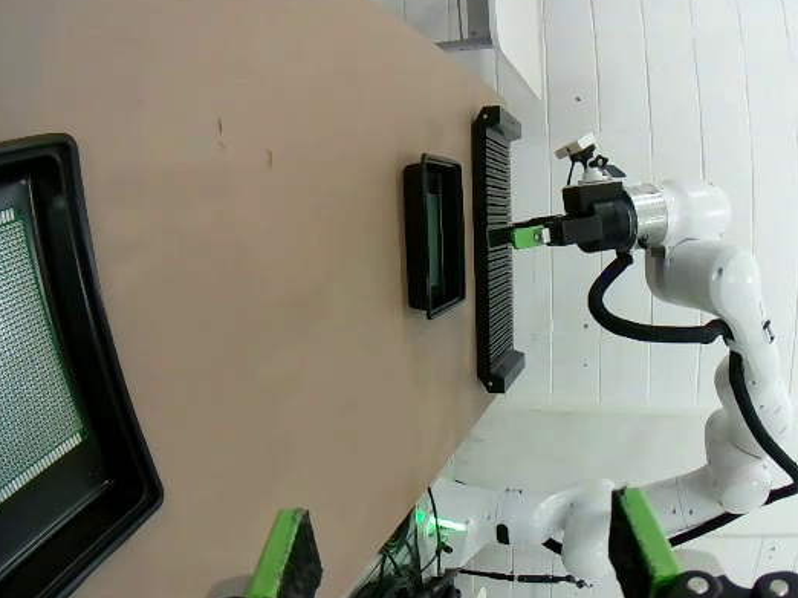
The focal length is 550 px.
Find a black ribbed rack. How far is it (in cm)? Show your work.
Location: (496, 126)
Endpoints: (496, 106), (499, 392)
Span in pixels = √((499 − 496)² + (392 − 106)²) = 286 px
True span ≈ 46.8 cm
Distance = focal length × true span ÷ span in pixels = 550 × 46.8 ÷ 286 = 90.0 cm
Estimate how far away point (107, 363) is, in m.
0.217
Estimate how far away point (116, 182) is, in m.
0.238
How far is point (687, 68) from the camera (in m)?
1.792
